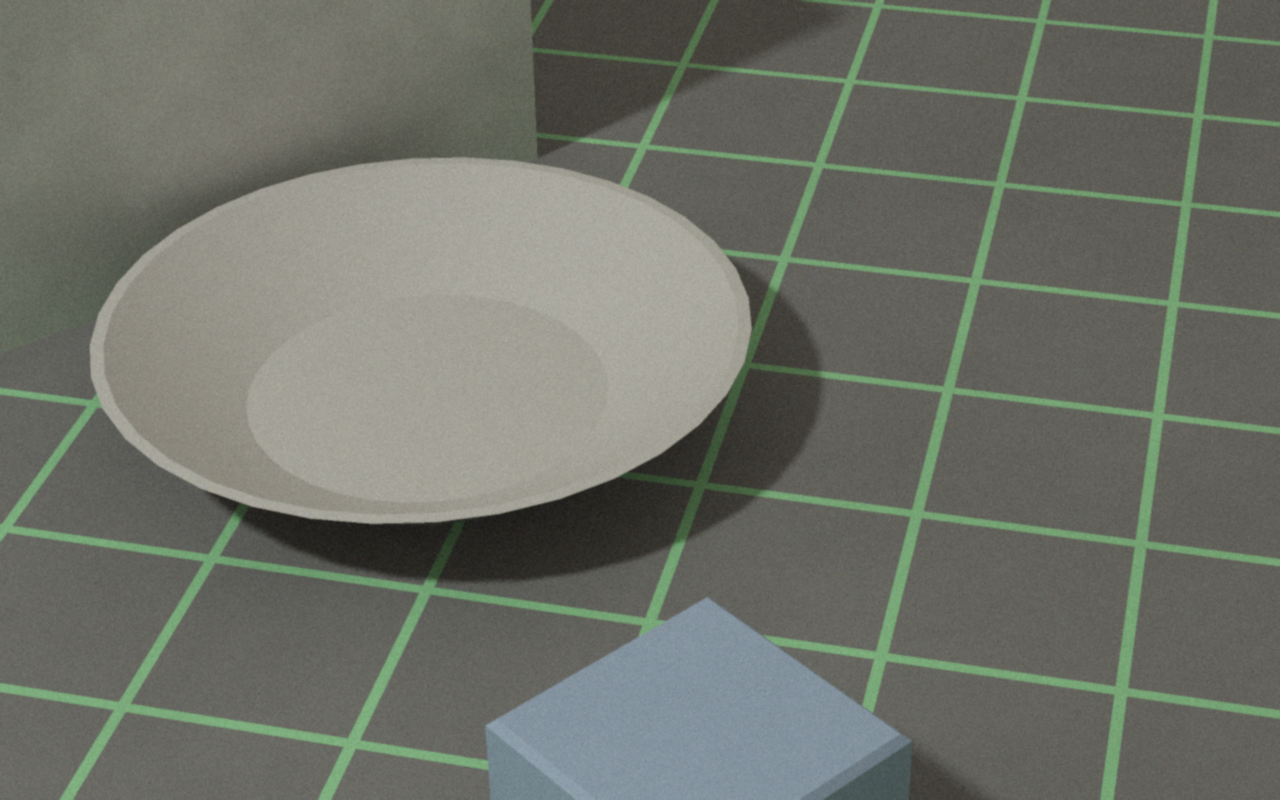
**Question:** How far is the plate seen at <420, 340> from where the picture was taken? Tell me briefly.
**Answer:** Approximately 60.9 cm.

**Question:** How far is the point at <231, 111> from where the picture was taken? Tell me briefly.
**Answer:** Approximately 62.1 cm.

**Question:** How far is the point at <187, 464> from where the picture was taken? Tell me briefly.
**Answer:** Approximately 54.0 cm.

